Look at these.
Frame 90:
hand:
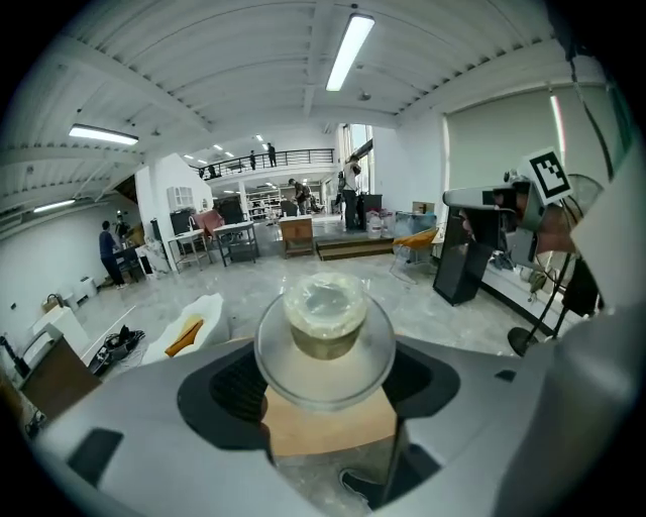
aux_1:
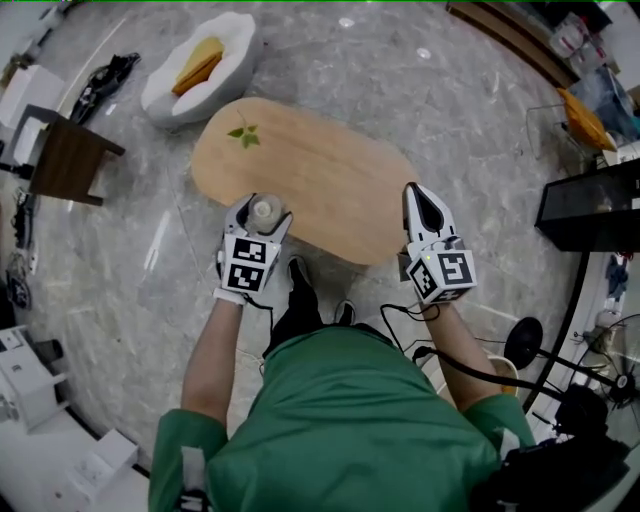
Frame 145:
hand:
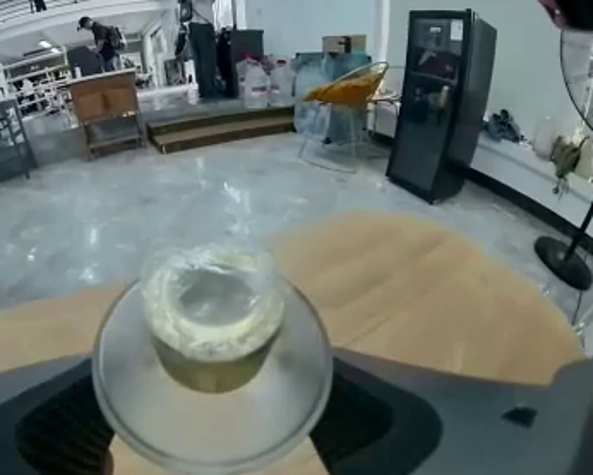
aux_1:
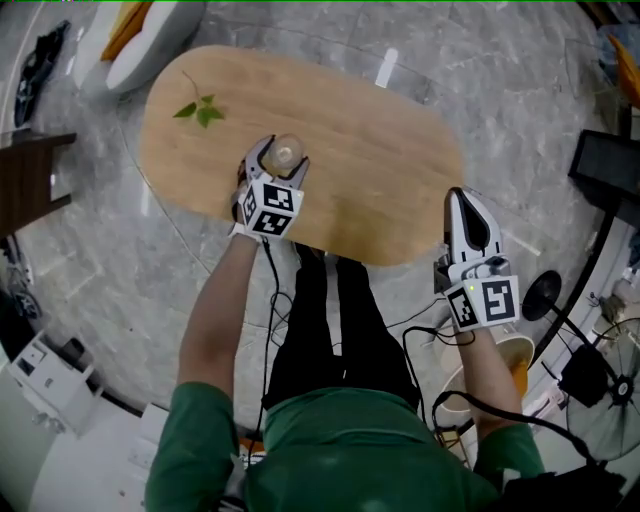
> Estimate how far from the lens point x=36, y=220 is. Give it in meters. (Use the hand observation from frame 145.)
1.07
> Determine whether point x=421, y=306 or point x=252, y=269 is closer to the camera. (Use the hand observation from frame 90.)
point x=421, y=306
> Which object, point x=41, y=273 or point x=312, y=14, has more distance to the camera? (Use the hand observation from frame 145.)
point x=312, y=14
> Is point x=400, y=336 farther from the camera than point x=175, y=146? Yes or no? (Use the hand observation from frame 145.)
No.
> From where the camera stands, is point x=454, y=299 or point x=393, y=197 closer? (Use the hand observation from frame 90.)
point x=454, y=299
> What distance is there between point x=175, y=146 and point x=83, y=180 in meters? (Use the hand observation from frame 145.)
0.90
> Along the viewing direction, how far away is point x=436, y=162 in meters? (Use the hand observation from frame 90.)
2.04
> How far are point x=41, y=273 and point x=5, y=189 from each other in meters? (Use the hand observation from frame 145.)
1.63
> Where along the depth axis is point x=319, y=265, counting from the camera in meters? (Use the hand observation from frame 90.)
2.71
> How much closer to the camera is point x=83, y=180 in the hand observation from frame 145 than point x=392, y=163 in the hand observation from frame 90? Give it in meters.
1.79
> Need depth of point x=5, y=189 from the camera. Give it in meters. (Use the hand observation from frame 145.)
1.33
